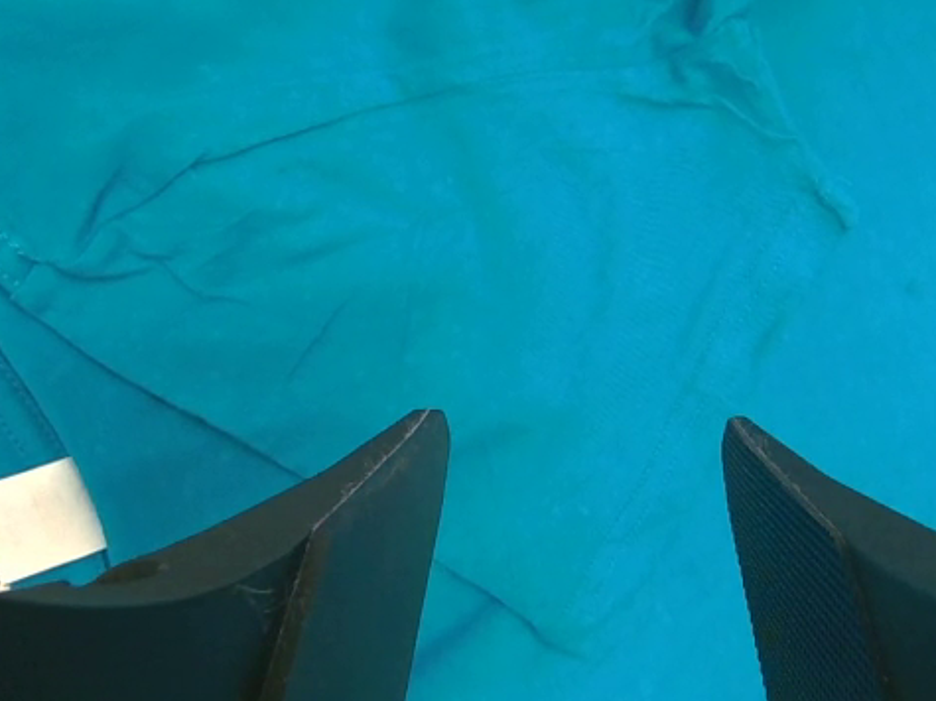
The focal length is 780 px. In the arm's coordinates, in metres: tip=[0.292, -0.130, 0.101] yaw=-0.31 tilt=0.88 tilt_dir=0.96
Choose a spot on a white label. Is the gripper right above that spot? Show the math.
White label: at (30, 518)
Going straight down, the gripper lands at: (486, 386)
Gap right in the picture ≈ -0.114 m
Gap up in the picture ≈ -0.030 m
Picture right, in the arm's axes = (cos(yaw), sin(yaw)) = (cos(-0.31), sin(-0.31)) = (0.952, -0.305)
Picture up, in the arm's axes = (-sin(yaw), cos(yaw)) = (0.305, 0.952)
Move = gap right * picture right + gap up * picture up = -0.114 * (0.952, -0.305) + (-0.030) * (0.305, 0.952) = (-0.118, 0.006) m
Goal = tip + move = (0.292, -0.130) + (-0.118, 0.006) = (0.174, -0.124) m
Length of the move = sqrt((-0.118)^2 + 0.006^2) = 0.118 m
Lined up (within 0.02 m)? 0.118 >= 0.02, so no
